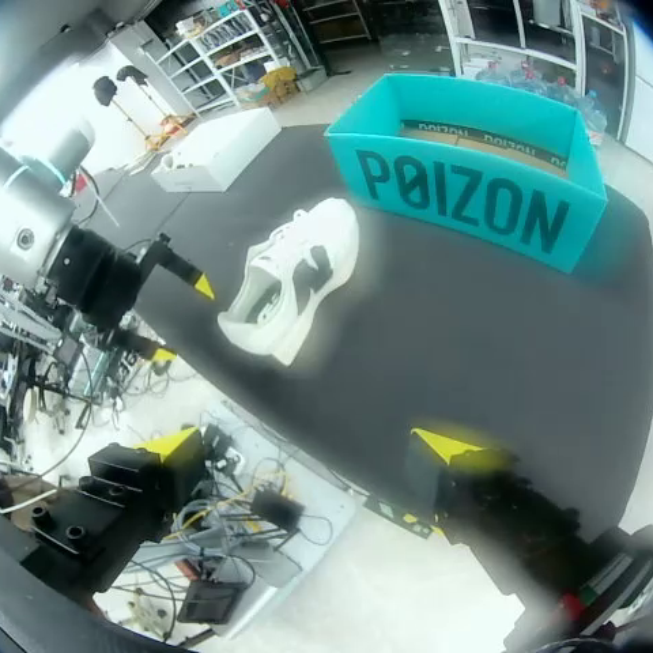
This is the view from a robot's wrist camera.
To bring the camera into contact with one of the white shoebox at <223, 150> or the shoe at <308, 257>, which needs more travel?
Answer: the white shoebox
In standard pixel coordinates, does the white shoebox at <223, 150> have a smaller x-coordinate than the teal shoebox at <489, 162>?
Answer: yes
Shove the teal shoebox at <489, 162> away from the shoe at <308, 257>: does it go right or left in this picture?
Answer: right
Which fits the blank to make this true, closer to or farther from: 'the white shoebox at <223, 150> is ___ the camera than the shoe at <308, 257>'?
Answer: farther from
